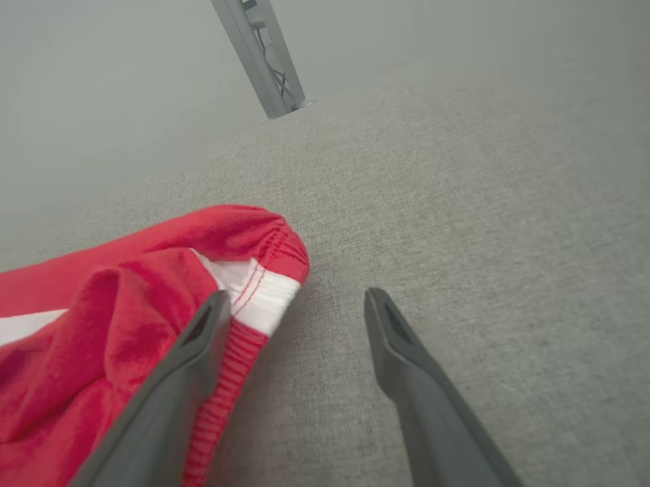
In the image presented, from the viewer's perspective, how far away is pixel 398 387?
0.078 metres

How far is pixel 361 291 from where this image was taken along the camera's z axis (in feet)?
0.442

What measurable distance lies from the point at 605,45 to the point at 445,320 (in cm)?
20.7

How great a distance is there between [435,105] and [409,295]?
14.1cm

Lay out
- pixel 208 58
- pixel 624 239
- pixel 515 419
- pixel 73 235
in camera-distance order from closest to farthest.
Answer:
pixel 515 419 < pixel 624 239 < pixel 73 235 < pixel 208 58

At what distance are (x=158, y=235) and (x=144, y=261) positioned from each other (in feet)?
0.050

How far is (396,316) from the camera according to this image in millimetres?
93

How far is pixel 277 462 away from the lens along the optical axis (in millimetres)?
101

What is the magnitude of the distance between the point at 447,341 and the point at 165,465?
90 mm

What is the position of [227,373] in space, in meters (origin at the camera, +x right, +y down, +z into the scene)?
(-0.029, 0.039, 0.094)

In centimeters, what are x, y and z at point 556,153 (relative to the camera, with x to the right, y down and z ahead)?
(10.1, -3.9, 15.7)

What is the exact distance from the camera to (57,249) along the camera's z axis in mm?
253

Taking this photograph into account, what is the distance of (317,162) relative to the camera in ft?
0.699

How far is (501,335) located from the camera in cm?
10.9

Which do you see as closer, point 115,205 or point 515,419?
point 515,419

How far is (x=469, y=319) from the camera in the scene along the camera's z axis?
0.115 metres

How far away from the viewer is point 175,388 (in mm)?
66

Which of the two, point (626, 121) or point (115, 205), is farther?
point (115, 205)

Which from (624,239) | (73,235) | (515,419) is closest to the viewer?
(515,419)

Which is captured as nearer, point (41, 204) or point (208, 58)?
point (208, 58)

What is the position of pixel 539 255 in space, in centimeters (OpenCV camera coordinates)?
(7.6, 0.4, 12.4)

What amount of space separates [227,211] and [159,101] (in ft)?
1.752

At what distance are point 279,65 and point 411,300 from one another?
52.9cm
